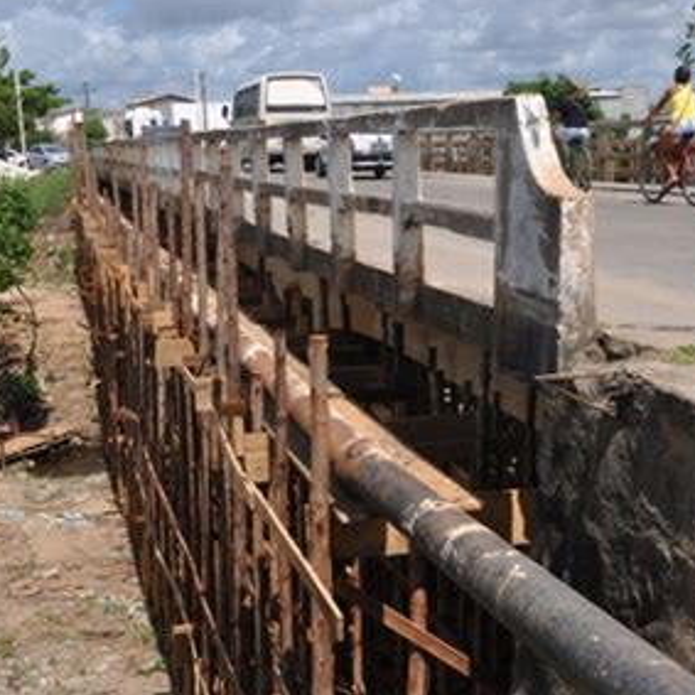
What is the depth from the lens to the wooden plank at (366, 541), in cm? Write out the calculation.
Edge pixels: (332, 546), (408, 541)
True size across the line of sight ≈ 27.8 cm
Apparent size = √((408 − 332)² + (546 − 541)²) = 76 px
Focal length ≈ 1280 px
Distance from the camera = focal length × true size ÷ apparent size = 1280 × 27.8 ÷ 76 = 468.2 cm
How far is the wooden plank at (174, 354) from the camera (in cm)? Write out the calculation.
Edge pixels: (153, 352), (194, 352)
True size across the line of sight ≈ 28.9 cm
Apparent size = 194 − 153 = 41 px
Distance from the camera = focal length × true size ÷ apparent size = 1280 × 28.9 ÷ 41 = 902.2 cm
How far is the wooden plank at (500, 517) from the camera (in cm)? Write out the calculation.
Edge pixels: (514, 488), (514, 545)
True size across the line of sight ≈ 20.2 cm
Apparent size = 545 − 488 = 57 px
Distance from the camera = focal length × true size ÷ apparent size = 1280 × 20.2 ÷ 57 = 453.6 cm
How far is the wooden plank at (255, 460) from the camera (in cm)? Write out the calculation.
Edge pixels: (254, 431), (255, 483)
True size across the line of sight ≈ 26.0 cm
Apparent size = √((255 − 254)² + (483 − 431)²) = 52 px
Distance from the camera = focal length × true size ÷ apparent size = 1280 × 26.0 ÷ 52 = 640.0 cm
